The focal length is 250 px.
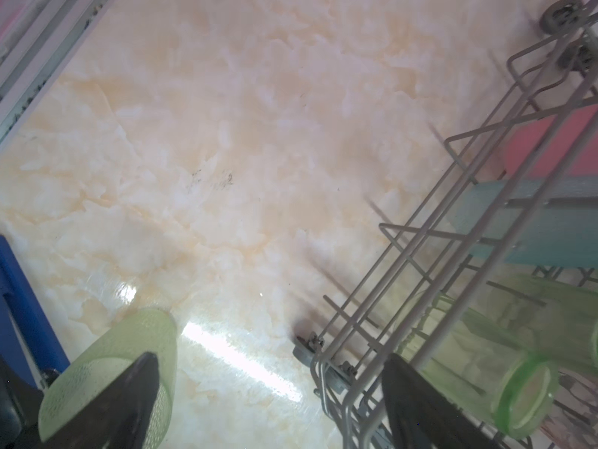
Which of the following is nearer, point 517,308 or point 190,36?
point 190,36

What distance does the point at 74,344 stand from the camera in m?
0.22

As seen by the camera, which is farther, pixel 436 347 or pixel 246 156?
pixel 246 156

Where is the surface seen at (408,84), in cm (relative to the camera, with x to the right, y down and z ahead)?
(12.2, -14.9, 30.3)

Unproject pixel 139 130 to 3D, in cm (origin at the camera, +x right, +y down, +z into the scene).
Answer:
(-15.1, -8.3, 21.9)

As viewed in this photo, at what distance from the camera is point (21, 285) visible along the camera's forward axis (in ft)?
0.63

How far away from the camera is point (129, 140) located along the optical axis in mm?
217

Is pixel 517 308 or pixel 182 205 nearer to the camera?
pixel 182 205

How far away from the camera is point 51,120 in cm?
19.5

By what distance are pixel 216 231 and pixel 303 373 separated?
185 millimetres

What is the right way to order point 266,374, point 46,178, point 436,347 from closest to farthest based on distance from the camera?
point 436,347
point 46,178
point 266,374

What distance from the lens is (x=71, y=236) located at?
0.21m

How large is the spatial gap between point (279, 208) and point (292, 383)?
18.9 centimetres

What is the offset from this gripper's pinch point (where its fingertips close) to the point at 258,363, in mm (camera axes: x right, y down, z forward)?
(-33, 94, 183)

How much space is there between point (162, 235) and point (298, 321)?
6.77 inches

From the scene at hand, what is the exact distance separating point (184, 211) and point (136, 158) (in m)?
0.06

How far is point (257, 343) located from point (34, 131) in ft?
0.94

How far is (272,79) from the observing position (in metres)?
0.25

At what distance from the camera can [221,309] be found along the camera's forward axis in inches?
10.16

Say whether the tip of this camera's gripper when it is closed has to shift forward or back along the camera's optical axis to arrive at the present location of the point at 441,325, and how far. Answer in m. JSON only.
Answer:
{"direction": "forward", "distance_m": 0.051}

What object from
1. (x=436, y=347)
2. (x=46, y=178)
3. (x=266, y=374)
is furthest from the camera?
(x=266, y=374)

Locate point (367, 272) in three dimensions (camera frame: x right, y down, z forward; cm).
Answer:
(7.8, 5.3, 30.4)

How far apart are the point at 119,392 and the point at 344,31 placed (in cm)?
33.0

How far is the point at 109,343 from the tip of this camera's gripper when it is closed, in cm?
13.5

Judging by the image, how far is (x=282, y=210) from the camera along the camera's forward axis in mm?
269

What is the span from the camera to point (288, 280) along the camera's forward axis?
10.96 inches

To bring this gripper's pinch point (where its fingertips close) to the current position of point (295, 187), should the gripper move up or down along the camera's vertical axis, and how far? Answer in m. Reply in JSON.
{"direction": "up", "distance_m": 0.088}
